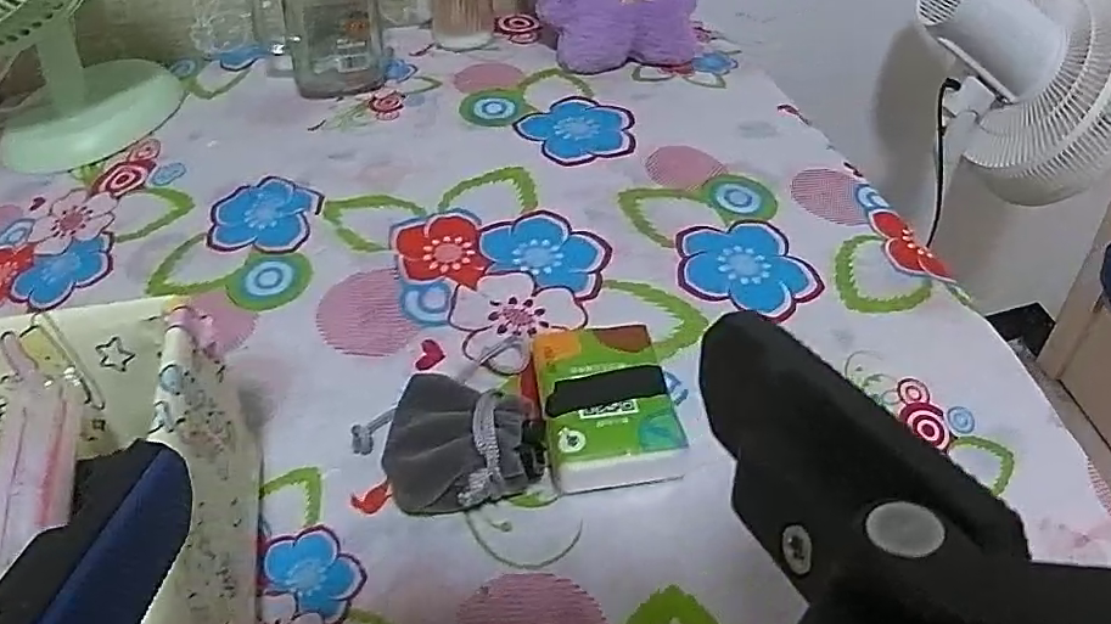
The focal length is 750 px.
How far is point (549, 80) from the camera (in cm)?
57.8
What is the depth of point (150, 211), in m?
0.462
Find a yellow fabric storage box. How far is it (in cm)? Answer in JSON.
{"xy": [207, 478], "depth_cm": 21.8}
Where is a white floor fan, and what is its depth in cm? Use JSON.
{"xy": [1037, 80], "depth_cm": 61.0}
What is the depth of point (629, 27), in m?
0.573
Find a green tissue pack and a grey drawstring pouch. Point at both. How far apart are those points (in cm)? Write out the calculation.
Green tissue pack: at (606, 409), depth ≈ 29.0 cm
Grey drawstring pouch: at (454, 453), depth ≈ 27.0 cm
Offset in the image plane ≈ 6.0 cm
Depth offset = 29.0 - 27.0 = 2.0 cm
Straight-line distance = √(offset in the image plane² + depth offset²) = √(6.0² + 2.0²) = 6.3 cm
